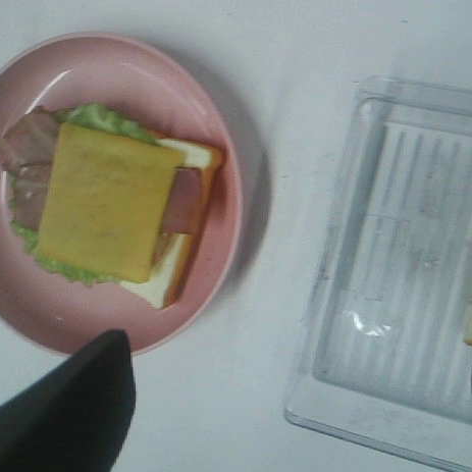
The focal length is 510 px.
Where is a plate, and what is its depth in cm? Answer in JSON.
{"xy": [70, 70], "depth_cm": 34.4}
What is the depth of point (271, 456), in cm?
35.1
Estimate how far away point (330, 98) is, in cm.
32.2
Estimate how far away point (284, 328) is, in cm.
34.2
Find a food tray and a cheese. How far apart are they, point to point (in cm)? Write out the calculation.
Food tray: at (432, 153), depth: about 31.2 cm
Cheese: at (111, 182), depth: about 31.9 cm
Difference in the image plane: about 19.9 cm
Depth difference = 31.9 - 31.2 = 0.7 cm
Straight-line distance = sqrt(difference in the image plane^2 + depth difference^2) = sqrt(19.9^2 + 0.7^2) = 19.9 cm
